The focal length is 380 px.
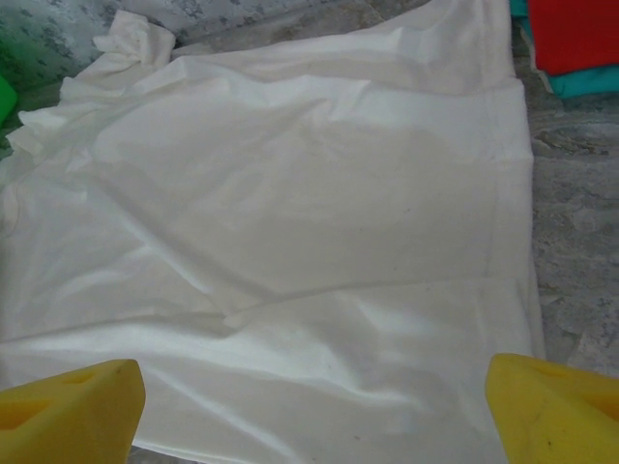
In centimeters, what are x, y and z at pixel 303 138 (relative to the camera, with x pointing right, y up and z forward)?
(-0.6, 8.0, 32.0)

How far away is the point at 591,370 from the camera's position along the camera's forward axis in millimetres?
179

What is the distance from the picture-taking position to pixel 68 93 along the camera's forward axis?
48.5cm

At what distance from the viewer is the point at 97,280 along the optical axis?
1.058ft

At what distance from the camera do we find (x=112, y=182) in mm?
386

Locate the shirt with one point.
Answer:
[290,222]

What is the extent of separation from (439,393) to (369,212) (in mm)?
123

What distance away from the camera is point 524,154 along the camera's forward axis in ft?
0.80

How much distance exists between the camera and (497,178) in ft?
0.79

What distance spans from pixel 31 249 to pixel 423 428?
1.309 feet

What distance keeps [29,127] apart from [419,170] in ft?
1.67

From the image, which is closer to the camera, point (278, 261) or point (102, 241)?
point (278, 261)

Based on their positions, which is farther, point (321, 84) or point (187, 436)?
point (321, 84)

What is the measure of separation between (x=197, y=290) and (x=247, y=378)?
81 mm

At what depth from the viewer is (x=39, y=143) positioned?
1.596ft

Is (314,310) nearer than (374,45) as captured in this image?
Yes

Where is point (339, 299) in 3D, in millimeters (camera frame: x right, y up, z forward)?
(18, -41, 231)

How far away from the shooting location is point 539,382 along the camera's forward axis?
75 millimetres
